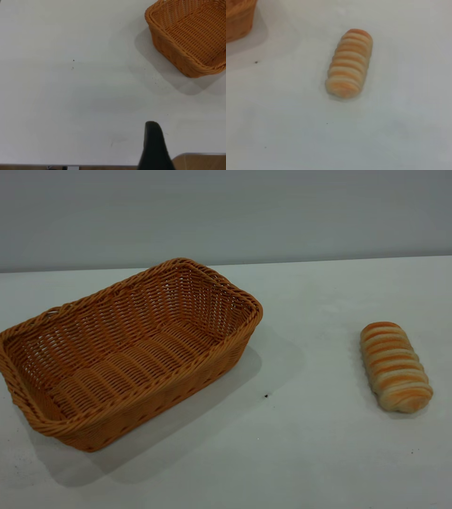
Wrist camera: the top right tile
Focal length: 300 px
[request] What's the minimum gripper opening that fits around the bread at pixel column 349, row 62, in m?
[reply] About 0.062 m, judging by the image.
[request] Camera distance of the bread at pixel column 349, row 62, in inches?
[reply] I'd estimate 19.9 in.
